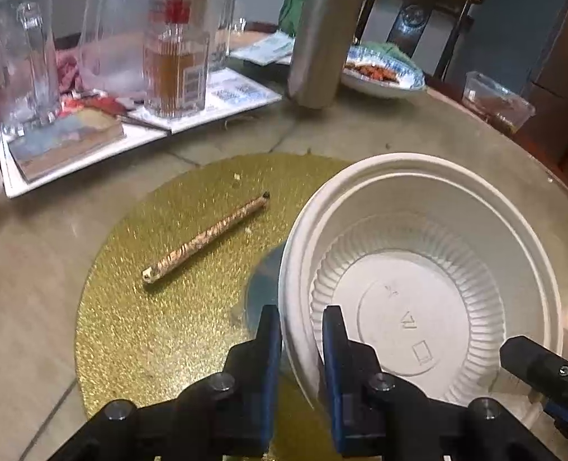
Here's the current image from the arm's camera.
> What's the distance from my viewpoint to point (19,256)? Tell me briefly.
Along the camera's viewing axis, point (19,256) is 208mm out.
> depth from camera for point (387,37)
Tell me briefly.
The estimated depth of point (387,37) from the camera is 1221mm.
> Tell me if point (436,247) is nearer to the camera than 400mm.
Yes
> How far away does point (139,376) sit from the point where this was shot? Use a full sentence.
Seen from the camera, point (139,376) lies at a depth of 160mm.
> camera to point (542,323) distance pls
Tell me briefly.
The distance between the lens and point (542,323) is 127mm.
> Find the depth of point (213,6). Use a full sentence.
The distance from the camera to point (213,6) comes out to 291mm.
